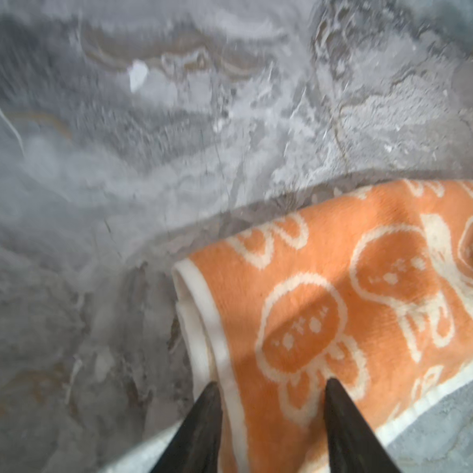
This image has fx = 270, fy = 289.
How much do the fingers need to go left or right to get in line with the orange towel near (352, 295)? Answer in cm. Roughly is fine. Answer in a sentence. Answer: Compared with the fingertips, the orange towel near (352, 295) sits off to the side by 4 cm to the right.
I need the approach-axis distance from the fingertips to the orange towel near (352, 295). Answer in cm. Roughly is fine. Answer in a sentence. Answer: The approach-axis offset between the TCP and the orange towel near (352, 295) is 4 cm.
